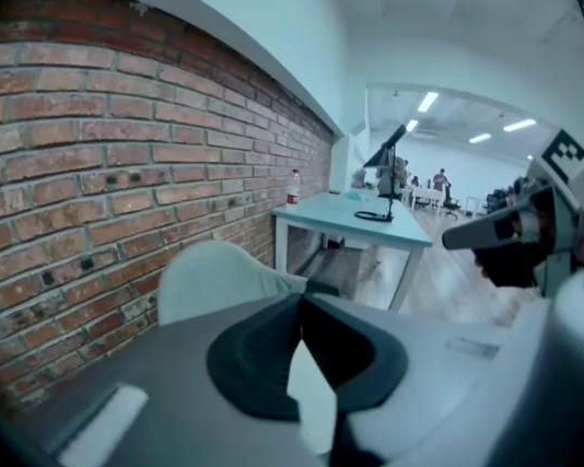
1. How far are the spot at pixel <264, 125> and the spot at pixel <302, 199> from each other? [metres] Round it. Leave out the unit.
0.66
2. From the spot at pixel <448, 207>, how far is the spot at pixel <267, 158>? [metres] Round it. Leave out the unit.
6.08
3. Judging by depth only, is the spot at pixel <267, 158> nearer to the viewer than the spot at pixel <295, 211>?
yes
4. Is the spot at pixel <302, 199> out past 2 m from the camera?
no
